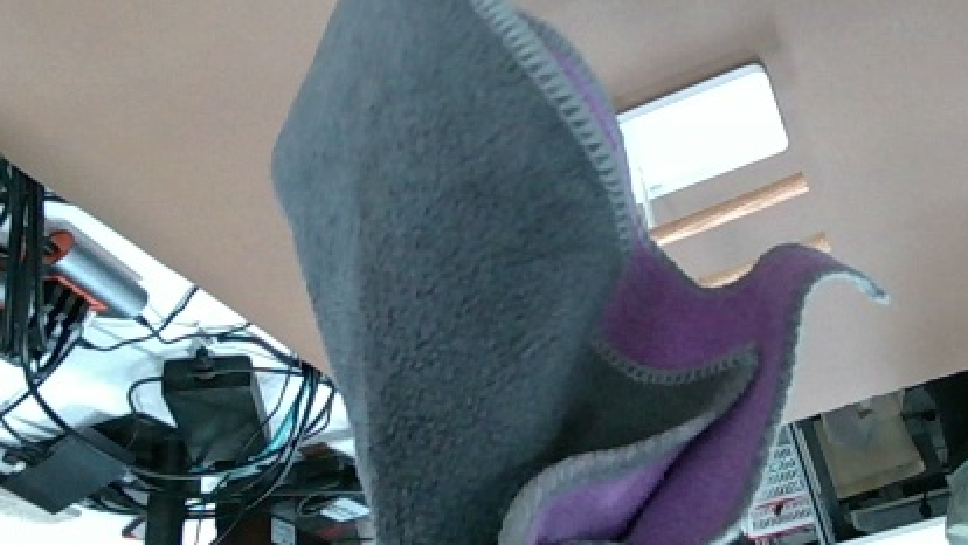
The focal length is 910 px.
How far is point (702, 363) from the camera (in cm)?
17.7
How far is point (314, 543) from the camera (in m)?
1.235
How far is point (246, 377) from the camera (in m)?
0.914
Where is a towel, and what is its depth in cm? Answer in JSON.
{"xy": [450, 302], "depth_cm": 16.6}
